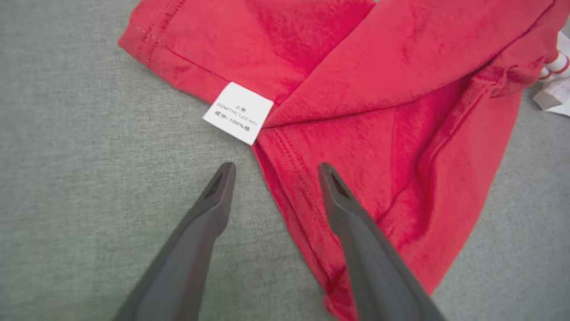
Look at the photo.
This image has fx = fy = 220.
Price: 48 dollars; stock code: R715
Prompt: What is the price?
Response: 48 dollars

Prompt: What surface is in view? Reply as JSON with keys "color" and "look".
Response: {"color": "grey-green", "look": "flat, finely textured"}

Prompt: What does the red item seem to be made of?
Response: Soft fabric

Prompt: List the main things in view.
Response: Red cloth, white tag, dark gripper fingers, white object at the right edge

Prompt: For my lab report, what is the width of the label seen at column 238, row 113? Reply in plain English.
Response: The width across the label seen at column 238, row 113 works out to 2.6 cm.

